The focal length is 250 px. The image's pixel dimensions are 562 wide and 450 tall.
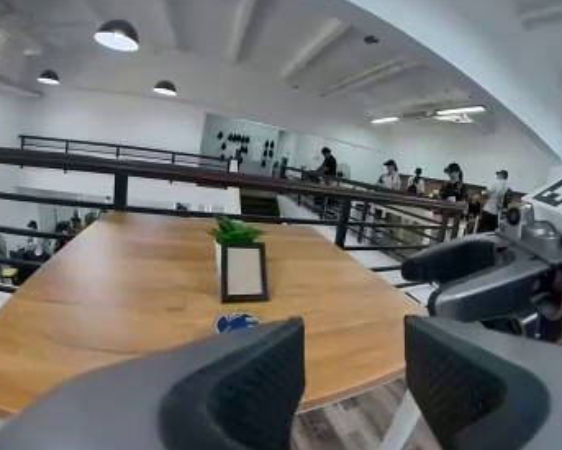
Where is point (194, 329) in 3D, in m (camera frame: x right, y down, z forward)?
(-0.172, 0.200, 0.477)

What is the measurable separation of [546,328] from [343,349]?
1.217 feet

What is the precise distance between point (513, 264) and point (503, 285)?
0.100ft

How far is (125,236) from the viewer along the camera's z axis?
2.819 feet

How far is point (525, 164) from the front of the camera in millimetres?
3063

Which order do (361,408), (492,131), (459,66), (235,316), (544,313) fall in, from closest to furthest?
(544,313) < (235,316) < (361,408) < (459,66) < (492,131)

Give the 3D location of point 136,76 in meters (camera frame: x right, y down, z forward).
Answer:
(-3.280, -3.037, 4.717)

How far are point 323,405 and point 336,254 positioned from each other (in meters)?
0.685

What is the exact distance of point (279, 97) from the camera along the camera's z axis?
548.5 cm

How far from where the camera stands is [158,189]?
5.114m

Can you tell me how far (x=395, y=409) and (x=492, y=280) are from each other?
4.262ft

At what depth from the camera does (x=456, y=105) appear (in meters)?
3.869

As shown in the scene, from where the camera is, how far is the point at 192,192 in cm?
517.6

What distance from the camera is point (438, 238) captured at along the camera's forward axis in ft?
6.763

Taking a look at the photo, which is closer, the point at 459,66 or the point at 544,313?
the point at 544,313

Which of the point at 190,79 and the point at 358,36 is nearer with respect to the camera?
the point at 358,36

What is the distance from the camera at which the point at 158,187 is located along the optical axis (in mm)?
5129

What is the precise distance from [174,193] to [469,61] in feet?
17.418

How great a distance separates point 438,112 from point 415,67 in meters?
1.187

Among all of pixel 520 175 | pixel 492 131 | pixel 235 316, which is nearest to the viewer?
pixel 235 316

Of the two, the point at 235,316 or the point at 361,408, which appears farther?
the point at 361,408

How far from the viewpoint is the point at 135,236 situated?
2.867 ft

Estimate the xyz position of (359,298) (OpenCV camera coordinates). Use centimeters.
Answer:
(20.9, 20.9, 65.2)
